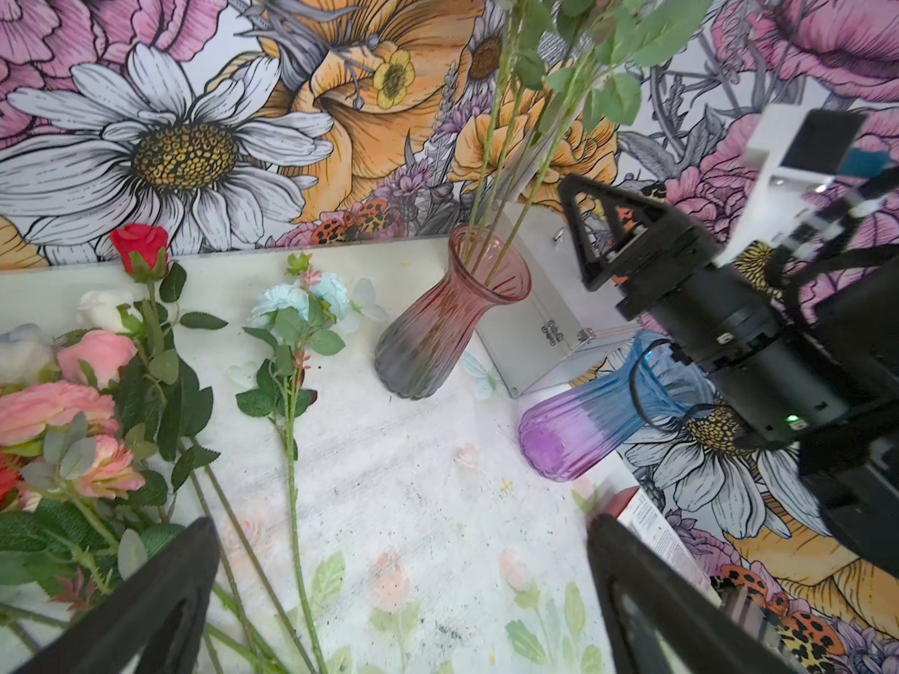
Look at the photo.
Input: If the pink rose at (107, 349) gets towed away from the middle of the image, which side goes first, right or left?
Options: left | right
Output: left
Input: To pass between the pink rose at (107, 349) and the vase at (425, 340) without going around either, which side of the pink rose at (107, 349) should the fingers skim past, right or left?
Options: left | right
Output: right
